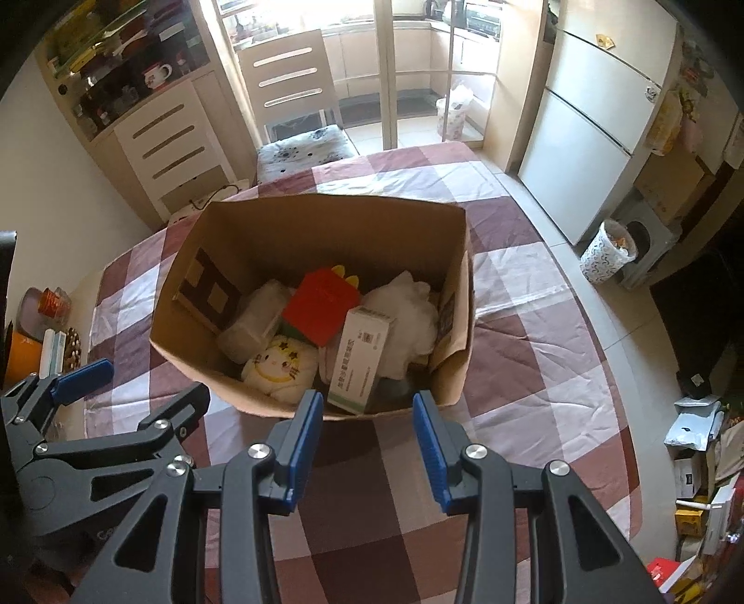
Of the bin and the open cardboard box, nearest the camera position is the open cardboard box.
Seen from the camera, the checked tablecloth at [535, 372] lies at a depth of 302 mm.
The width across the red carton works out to 50 mm.
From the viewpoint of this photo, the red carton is 243 mm away.
